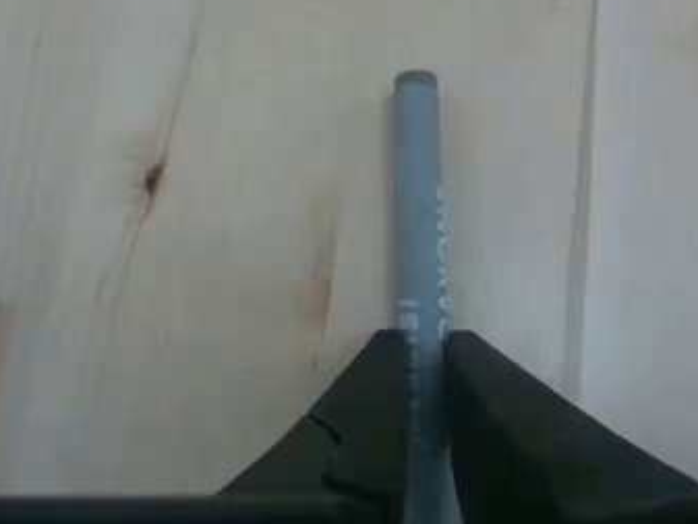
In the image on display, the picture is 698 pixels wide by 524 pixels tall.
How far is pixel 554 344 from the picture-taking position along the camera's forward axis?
0.115 metres

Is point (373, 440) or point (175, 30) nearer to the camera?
point (373, 440)

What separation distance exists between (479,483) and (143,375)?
0.059m

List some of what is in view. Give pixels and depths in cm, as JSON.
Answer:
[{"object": "grey pen", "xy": [415, 206], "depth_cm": 11.5}]

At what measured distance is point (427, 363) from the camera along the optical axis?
4.33 inches

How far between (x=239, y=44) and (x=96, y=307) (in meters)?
0.054

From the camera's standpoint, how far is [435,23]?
0.126 m

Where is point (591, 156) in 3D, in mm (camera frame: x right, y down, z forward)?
(44, -19, 122)

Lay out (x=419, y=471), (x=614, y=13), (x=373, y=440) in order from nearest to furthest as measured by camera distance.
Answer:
(x=373, y=440) → (x=419, y=471) → (x=614, y=13)

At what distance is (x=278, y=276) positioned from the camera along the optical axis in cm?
11.6

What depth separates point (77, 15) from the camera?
124 millimetres

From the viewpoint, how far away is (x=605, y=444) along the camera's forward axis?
0.069m

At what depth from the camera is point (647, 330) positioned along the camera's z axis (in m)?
0.116

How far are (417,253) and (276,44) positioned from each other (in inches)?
1.87

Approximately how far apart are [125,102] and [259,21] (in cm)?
2.9

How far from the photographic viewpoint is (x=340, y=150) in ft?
0.395

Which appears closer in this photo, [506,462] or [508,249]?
[506,462]

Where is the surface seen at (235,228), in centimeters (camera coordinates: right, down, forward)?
(-2.0, -0.6, 11.7)
